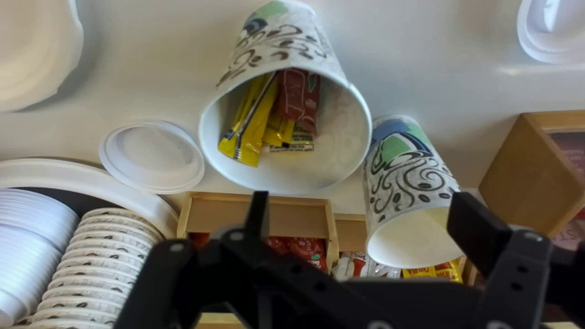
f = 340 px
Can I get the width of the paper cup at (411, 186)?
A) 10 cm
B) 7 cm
B

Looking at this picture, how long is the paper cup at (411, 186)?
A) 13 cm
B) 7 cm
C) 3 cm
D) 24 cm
A

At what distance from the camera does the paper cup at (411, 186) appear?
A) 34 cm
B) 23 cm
B

